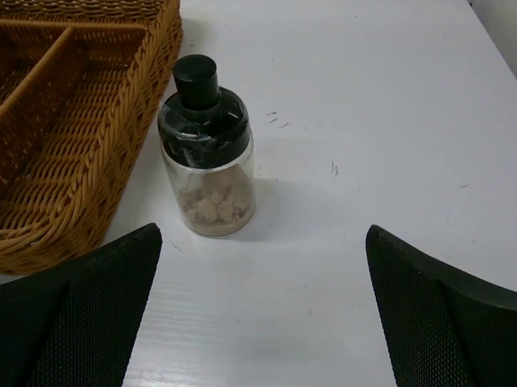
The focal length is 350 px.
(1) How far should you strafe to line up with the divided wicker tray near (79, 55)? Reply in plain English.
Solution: Taken left-right from the claw, the divided wicker tray is located 8.5 inches left.
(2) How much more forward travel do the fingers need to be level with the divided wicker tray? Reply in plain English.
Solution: Depth-wise, along the approach, the divided wicker tray lies in front of the fingers by 11.1 inches.
